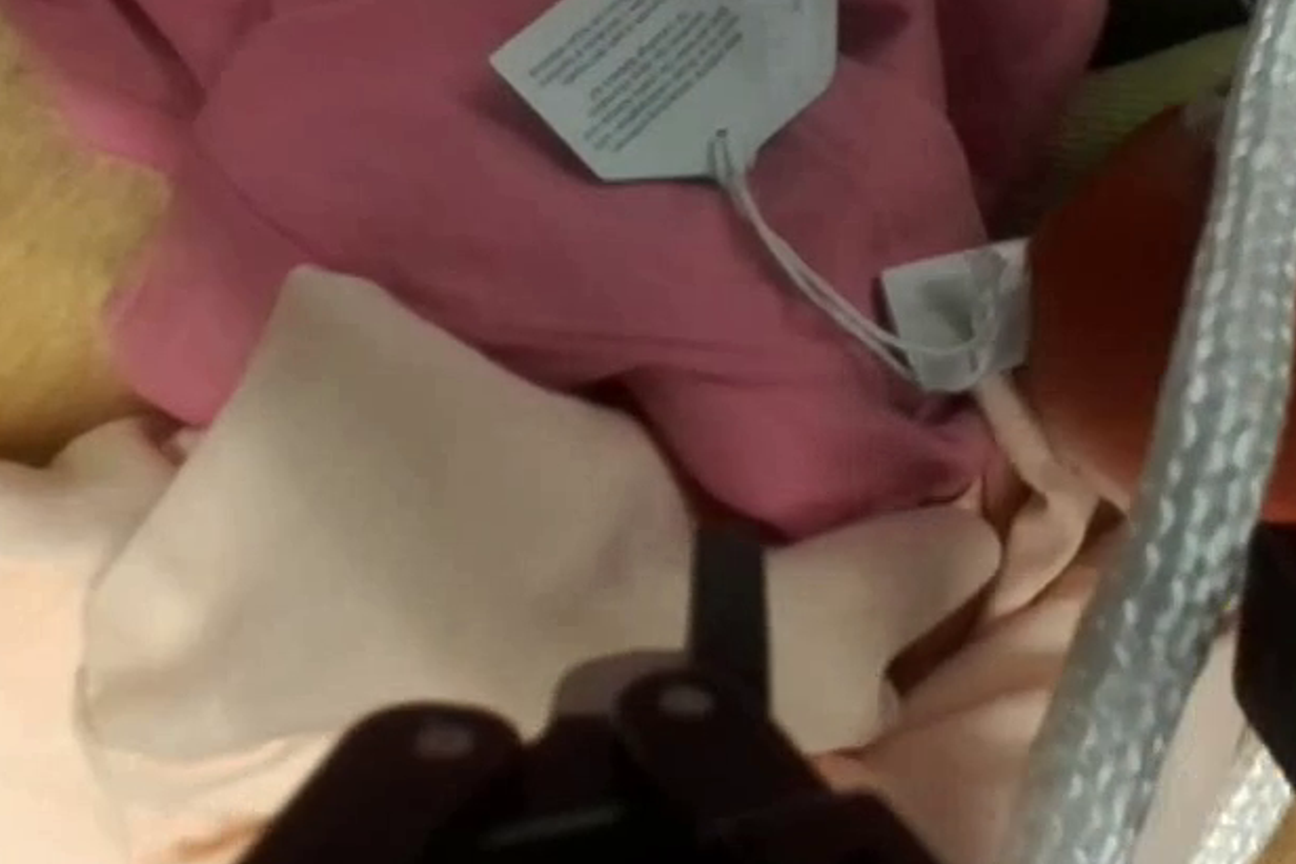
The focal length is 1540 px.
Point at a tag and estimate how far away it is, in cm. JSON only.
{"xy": [954, 293], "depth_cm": 22.2}
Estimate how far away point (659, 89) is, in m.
0.221
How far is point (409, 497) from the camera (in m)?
0.198
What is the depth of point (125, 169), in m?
0.266
